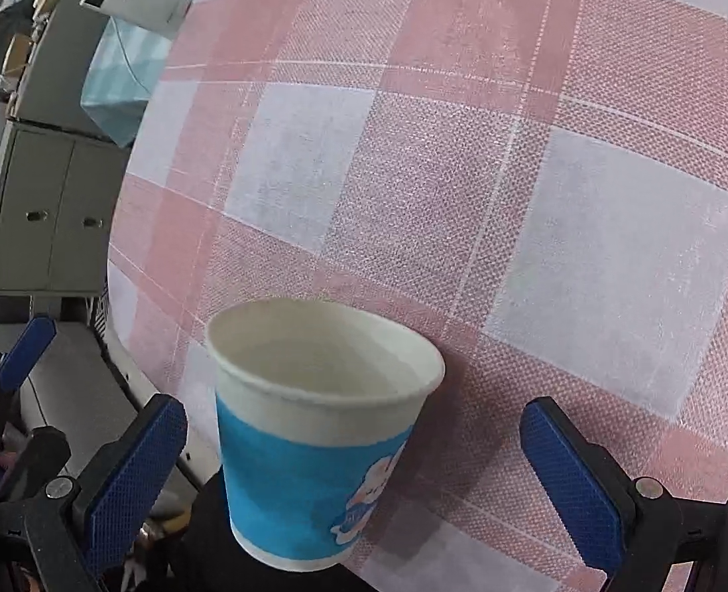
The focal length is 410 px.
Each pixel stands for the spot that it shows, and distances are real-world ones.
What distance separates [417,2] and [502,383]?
0.167 meters

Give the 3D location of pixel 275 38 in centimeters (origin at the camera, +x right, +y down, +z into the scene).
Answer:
(-5.0, -14.8, 19.7)

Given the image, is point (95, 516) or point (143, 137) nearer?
point (95, 516)

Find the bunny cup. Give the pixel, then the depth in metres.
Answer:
(321, 428), 0.098 metres

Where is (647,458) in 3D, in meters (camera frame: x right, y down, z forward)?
(0.096, 0.055, 0.105)

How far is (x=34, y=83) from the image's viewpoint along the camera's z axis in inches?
24.12

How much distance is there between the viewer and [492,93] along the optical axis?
0.444 feet

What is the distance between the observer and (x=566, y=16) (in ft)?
0.383

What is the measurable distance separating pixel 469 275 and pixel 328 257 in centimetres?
6.3

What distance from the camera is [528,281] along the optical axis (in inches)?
5.14

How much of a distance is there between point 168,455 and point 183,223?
6.88 inches

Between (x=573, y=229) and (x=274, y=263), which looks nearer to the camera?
(x=573, y=229)

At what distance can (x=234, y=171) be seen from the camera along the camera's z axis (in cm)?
20.9

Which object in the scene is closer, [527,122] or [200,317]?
[527,122]

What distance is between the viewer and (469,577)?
13.6cm

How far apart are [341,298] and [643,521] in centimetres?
13.8

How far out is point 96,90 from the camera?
59.6 centimetres

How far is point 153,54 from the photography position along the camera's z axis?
0.465 metres
